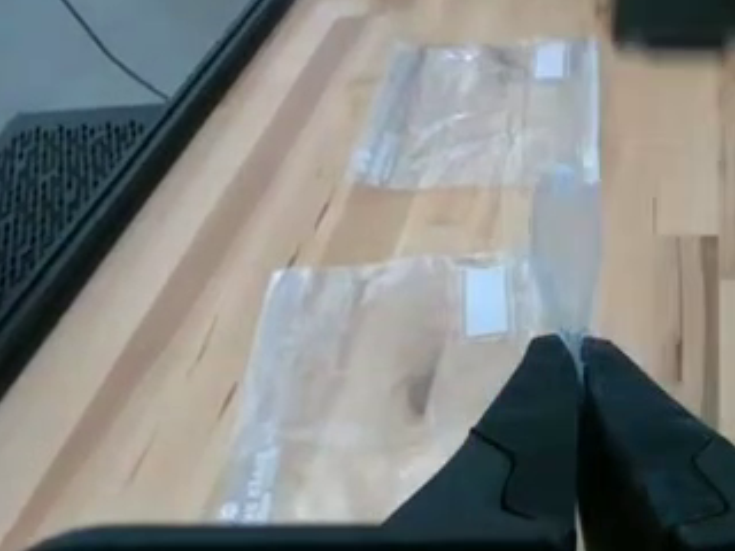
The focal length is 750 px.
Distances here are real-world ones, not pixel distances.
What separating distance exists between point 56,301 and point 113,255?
0.04 metres

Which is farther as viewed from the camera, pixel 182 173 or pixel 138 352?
pixel 182 173

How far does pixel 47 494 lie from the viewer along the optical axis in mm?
378

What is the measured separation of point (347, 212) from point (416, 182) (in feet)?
0.15

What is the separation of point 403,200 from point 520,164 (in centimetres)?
7.5

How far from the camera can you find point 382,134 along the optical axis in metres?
0.50

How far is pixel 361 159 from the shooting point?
48.9cm

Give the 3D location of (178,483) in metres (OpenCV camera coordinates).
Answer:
(-0.083, 0.094, 0.361)

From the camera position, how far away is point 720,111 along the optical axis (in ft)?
1.41

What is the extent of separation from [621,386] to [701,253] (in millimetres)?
312

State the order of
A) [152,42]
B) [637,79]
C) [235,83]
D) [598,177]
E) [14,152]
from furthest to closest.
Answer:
[152,42] > [14,152] > [235,83] > [637,79] > [598,177]

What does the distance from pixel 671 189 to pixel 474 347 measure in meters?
0.15

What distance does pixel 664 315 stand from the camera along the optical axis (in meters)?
0.34

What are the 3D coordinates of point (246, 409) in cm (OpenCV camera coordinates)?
(-5.6, 6.5, 37.8)

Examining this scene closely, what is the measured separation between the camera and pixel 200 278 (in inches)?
17.83

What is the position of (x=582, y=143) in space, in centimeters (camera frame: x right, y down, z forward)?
(13.1, -8.1, 44.1)

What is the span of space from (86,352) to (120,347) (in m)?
0.02

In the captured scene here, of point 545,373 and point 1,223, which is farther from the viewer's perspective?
point 1,223

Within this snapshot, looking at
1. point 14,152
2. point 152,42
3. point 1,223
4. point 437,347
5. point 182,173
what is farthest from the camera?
point 152,42

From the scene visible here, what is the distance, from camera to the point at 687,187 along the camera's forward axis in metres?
0.39

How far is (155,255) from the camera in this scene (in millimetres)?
478

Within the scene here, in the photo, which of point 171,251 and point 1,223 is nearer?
point 171,251

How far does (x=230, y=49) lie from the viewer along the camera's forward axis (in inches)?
23.90
